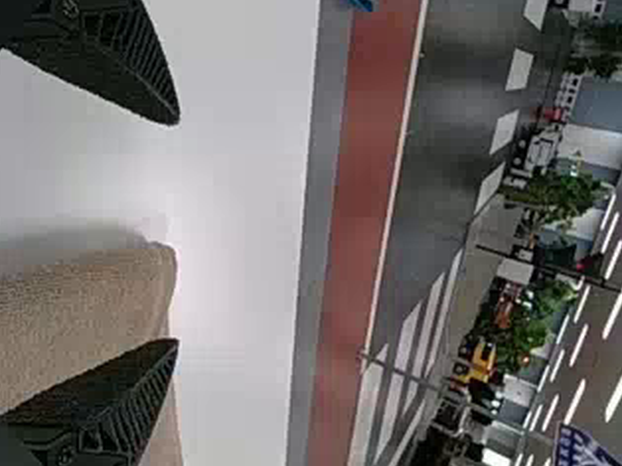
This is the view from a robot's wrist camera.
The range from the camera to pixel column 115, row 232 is 0.313 m.
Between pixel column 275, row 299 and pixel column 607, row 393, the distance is 8.168 m.
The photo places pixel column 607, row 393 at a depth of 6.543 m.
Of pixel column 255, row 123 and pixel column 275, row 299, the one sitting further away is pixel column 275, row 299.
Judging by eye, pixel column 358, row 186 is 2.641 m from the camera.
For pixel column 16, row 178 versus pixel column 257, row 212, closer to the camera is pixel column 16, row 178.
